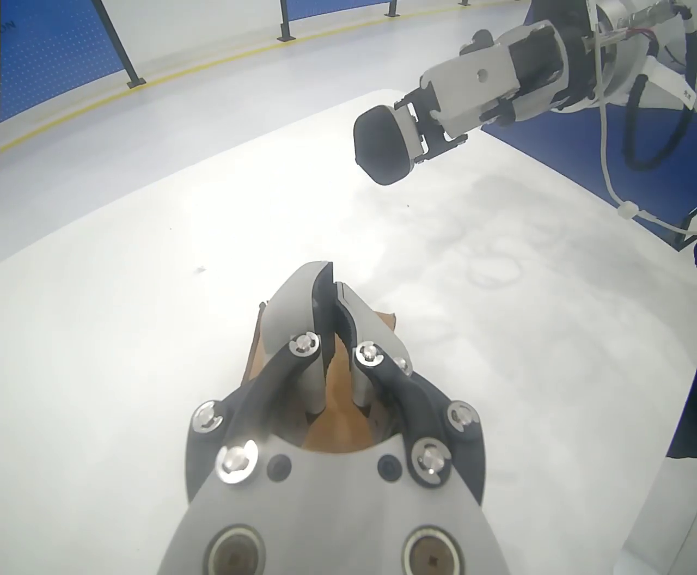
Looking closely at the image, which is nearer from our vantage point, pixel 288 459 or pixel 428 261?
pixel 288 459

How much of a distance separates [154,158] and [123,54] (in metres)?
1.35

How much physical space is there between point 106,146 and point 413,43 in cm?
274.5

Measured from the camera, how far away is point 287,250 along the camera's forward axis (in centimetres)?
28.9

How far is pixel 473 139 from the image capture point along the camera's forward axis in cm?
40.1

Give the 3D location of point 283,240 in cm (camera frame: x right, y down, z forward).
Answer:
(-6.3, -5.3, 29.6)

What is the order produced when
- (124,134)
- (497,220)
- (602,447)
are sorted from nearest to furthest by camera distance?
1. (602,447)
2. (497,220)
3. (124,134)

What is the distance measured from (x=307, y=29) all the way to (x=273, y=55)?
659 mm

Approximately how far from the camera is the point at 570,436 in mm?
196

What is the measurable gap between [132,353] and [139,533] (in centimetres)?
13.9

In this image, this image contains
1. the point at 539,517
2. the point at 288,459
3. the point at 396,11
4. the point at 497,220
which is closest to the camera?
the point at 288,459

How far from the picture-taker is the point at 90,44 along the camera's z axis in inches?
67.50

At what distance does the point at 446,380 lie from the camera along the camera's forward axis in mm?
220

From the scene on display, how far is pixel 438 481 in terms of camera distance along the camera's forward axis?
0.06 meters

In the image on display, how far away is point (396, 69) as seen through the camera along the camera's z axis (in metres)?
2.04

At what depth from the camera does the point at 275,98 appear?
183.1cm

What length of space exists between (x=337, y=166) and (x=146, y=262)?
0.881ft

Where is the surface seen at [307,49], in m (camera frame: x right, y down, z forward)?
(-0.286, -2.196, 2.299)

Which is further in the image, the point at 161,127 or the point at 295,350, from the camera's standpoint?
the point at 161,127

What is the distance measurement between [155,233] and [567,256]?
1.581 ft

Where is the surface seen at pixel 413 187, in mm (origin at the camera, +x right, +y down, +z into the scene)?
(99, -133, 343)

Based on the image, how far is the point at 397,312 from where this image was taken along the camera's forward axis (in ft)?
0.82

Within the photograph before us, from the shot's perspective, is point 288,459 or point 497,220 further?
point 497,220
